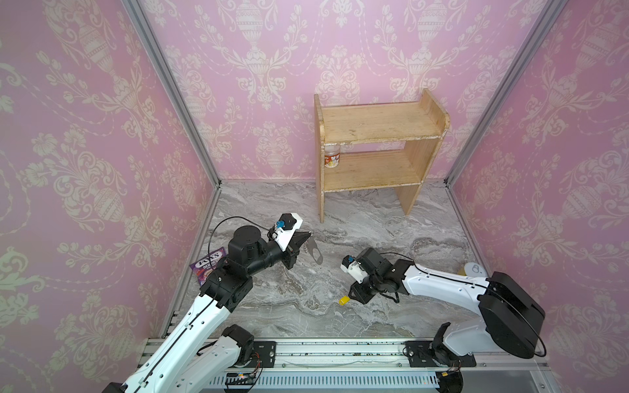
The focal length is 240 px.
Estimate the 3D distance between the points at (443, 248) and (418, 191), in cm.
25.5
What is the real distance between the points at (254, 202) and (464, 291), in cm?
91.5
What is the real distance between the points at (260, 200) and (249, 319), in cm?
53.0
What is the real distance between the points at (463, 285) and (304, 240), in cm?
38.4
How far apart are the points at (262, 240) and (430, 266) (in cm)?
70.9
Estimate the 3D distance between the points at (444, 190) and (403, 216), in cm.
29.7
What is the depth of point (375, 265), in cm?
67.3
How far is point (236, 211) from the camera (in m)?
1.119
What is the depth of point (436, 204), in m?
1.140
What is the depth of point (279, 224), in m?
0.546
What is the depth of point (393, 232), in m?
1.041
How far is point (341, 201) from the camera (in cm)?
115.9
